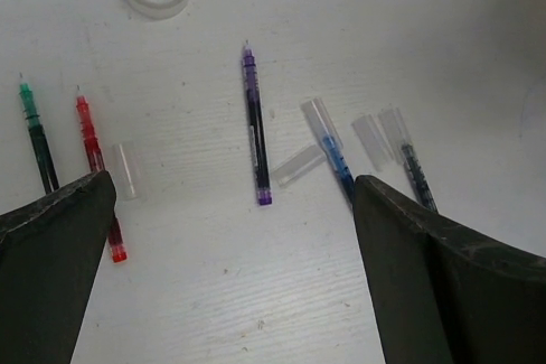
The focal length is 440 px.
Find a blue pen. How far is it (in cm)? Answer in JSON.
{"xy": [316, 113], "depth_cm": 33.8}
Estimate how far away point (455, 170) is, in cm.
35.4
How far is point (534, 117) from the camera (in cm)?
37.4
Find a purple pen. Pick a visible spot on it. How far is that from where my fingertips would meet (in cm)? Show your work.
Where the fingertips would meet: at (230, 183), depth ≈ 14.9 cm
Purple pen: at (256, 129), depth ≈ 32.4 cm
Forward = object depth - fingertip depth = 32.4 - 14.9 = 17.5 cm
Right of the fingertips ≈ 1.3 cm
Down from the fingertips ≈ -2.0 cm
Total distance = √(forward² + right² + down²) = √(17.5² + 1.3² + (-2.0)²) = 17.7 cm
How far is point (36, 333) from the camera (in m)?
0.099
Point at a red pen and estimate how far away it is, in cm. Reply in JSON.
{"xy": [94, 157], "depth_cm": 29.8}
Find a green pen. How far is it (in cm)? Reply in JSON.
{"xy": [43, 152], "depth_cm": 29.2}
